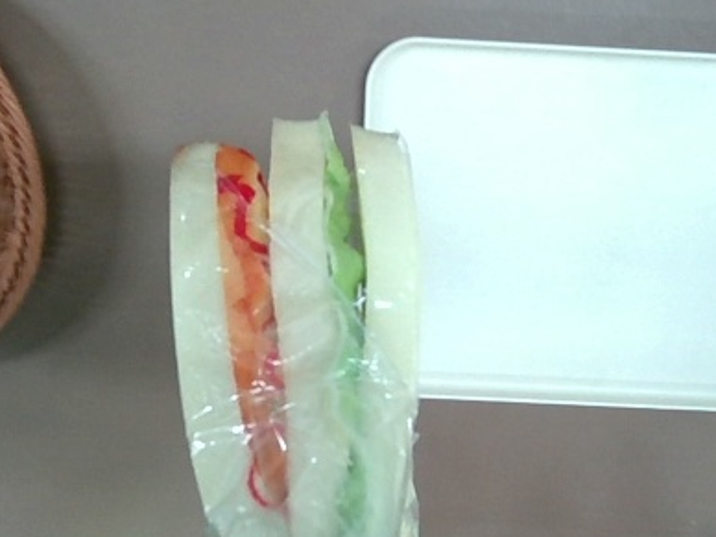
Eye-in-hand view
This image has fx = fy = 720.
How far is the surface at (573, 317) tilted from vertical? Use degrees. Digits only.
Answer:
89
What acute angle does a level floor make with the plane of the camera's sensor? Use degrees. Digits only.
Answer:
18
